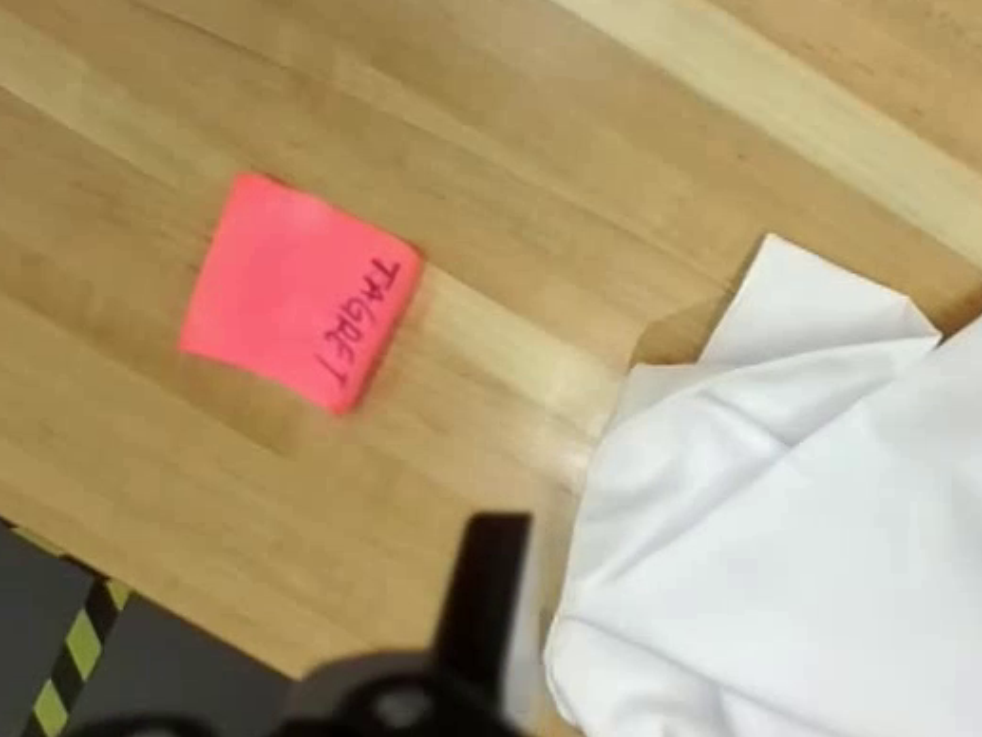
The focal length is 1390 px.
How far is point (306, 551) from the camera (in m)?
0.570
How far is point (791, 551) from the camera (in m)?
0.512
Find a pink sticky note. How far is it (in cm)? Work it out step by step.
Location: (308, 276)
Opposite edges: (207, 256), (389, 332)
Size in the image = sqrt((389 - 207)^2 + (332 - 256)^2) = 197 px
Real size: about 7.2 cm
Depth = focal length * real size / size in the image = 1390 * 7.2 / 197 = 50.8 cm
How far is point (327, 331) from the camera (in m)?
0.520
